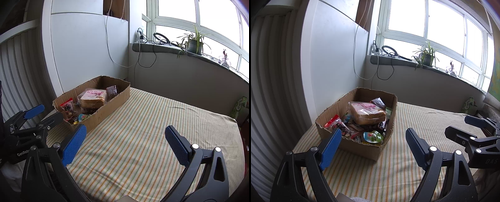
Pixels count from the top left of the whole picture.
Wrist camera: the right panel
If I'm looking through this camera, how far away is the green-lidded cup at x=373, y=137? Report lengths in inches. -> Approx. 9 inches.
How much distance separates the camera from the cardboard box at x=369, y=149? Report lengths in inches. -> Approx. 6 inches.
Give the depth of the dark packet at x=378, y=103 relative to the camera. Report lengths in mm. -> Approx. 351 millimeters.
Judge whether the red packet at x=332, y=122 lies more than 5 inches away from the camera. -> Yes.
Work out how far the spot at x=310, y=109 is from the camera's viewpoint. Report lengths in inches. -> Approx. 9 inches.
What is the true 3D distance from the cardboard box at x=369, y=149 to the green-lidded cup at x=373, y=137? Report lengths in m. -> Approx. 0.06 meters.
